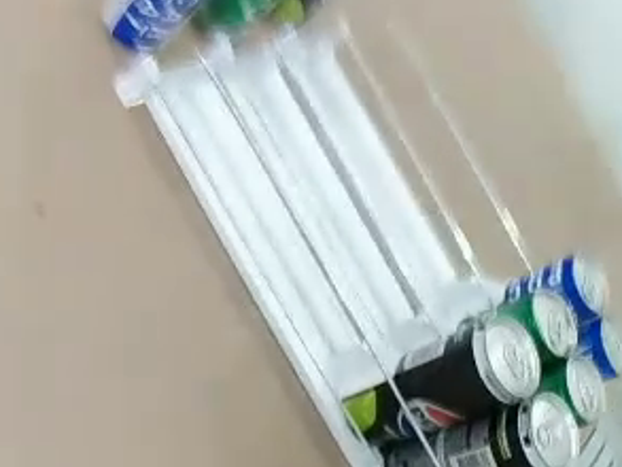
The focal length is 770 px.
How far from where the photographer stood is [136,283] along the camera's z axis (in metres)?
0.480

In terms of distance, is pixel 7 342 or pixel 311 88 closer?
pixel 7 342

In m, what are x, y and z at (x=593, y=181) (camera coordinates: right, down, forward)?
(0.378, -0.077, 0.989)

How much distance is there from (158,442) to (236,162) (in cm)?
21.9

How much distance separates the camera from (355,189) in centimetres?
64.2

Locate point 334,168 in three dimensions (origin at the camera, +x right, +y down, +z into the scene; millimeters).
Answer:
(19, -54, 639)

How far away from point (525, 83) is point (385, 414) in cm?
60.3

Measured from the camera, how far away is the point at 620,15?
71.23 inches

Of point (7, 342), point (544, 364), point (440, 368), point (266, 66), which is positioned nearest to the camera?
point (7, 342)

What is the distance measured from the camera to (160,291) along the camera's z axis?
48.8 centimetres

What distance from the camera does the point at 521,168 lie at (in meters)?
0.860

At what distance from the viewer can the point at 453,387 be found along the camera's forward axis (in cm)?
45.2

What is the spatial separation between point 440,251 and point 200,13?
298 mm

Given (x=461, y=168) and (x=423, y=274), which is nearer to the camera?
(x=423, y=274)

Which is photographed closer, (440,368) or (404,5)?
(440,368)

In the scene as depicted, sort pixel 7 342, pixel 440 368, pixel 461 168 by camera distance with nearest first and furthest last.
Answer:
pixel 7 342 < pixel 440 368 < pixel 461 168

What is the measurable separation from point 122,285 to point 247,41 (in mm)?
261

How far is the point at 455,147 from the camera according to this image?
782 millimetres

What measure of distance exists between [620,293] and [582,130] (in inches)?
9.99

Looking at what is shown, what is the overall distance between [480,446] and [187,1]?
0.359 meters

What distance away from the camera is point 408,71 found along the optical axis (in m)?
0.785

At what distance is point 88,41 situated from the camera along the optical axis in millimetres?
532

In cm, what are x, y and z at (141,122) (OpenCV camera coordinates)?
(-12.1, -8.0, 53.4)
